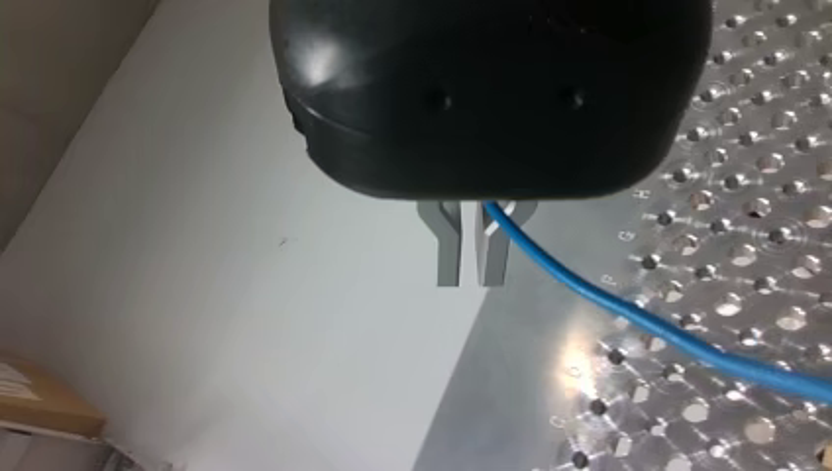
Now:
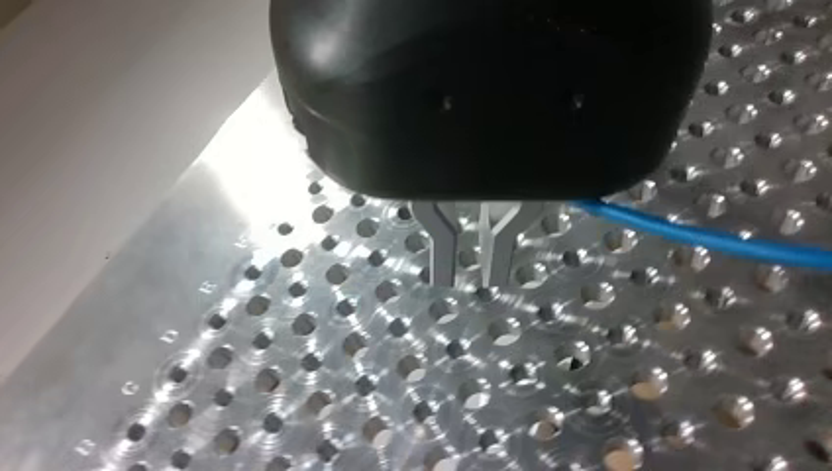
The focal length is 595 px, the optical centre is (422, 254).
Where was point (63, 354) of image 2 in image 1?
[478, 393]
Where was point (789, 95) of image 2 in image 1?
out of view
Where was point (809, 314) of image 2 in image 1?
out of view
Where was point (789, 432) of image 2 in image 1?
out of view
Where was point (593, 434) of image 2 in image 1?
out of view
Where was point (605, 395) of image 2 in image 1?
out of view
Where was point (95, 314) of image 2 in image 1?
[492, 356]
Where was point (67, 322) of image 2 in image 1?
[468, 364]
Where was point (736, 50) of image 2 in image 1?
out of view
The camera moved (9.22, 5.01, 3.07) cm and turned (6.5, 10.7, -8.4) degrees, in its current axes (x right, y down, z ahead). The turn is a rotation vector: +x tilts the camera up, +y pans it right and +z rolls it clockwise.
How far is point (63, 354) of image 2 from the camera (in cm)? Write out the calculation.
In image 1: (478, 393)
Lens distortion: small
Without the rotation = (478, 393) rotated by (-6.5, -10.7, 8.4) degrees = (340, 466)
Shift in x = 340 - 63 = 277 px
Pixels from centre = 340 - 422 = -82 px
Depth = (focal length * move right - pixels from centre * move ahead) / shift = (595 * 9.22 - (-82) * 3.07) / 277 = (5485.9 - (-251.74)) / 277 = 5737.64 / 277 = 20.7 cm
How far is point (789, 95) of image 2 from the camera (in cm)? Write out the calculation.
In image 1: out of view, so can't triangulate
Depth ~ 19.6 cm
